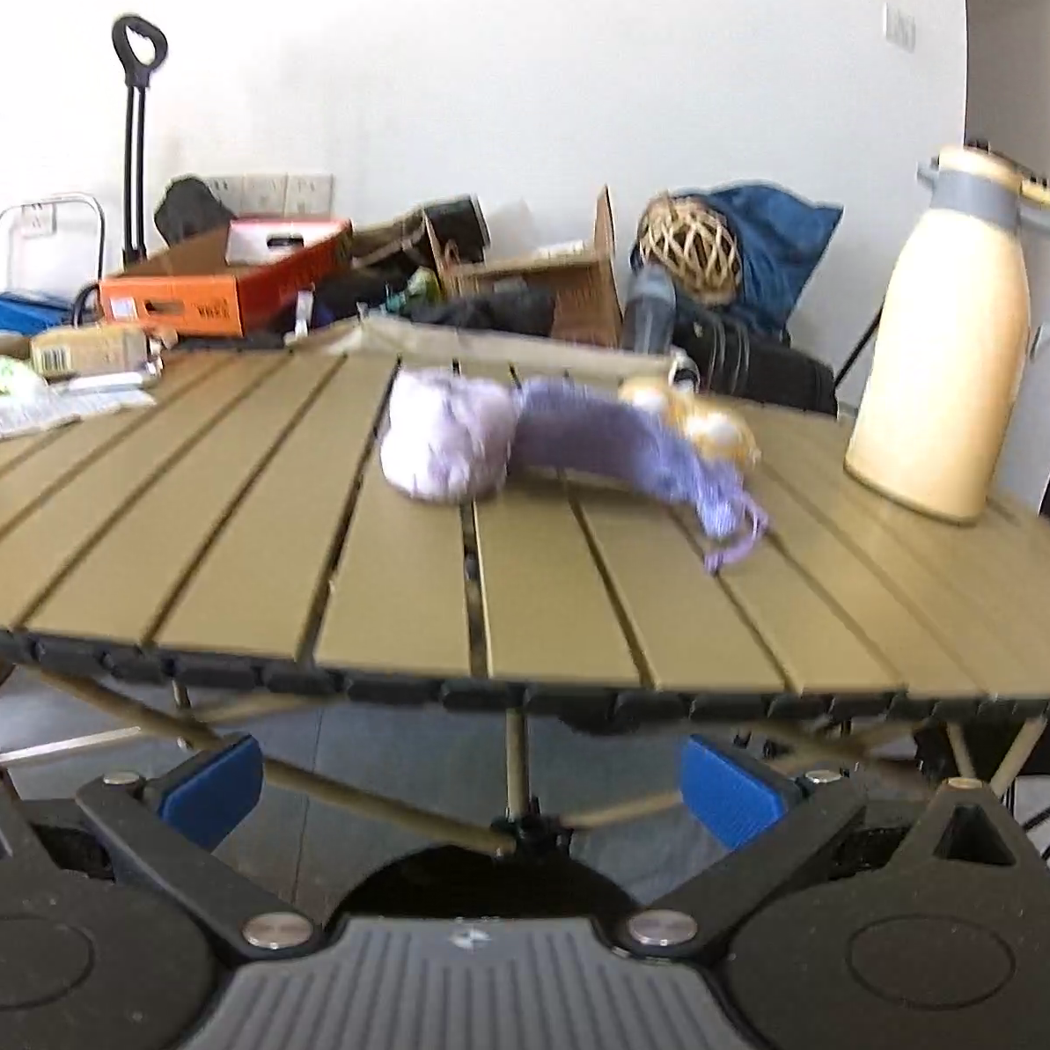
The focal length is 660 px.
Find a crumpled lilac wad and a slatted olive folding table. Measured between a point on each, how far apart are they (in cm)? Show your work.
Crumpled lilac wad: pixel (447, 447), depth: about 32.3 cm
Slatted olive folding table: pixel (214, 553), depth: about 27.8 cm
Difference across the image: about 11.6 cm
Depth difference = 32.3 - 27.8 = 4.5 cm
Distance = sqrt(difference across the image^2 + depth difference^2) = sqrt(11.6^2 + 4.5^2) = 12.4 cm
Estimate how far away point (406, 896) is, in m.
0.408
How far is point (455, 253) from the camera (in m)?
0.986
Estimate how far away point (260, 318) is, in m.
0.733
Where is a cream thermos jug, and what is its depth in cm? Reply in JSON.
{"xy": [949, 341], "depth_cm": 39.4}
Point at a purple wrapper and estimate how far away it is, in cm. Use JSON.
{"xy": [641, 451], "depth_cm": 34.9}
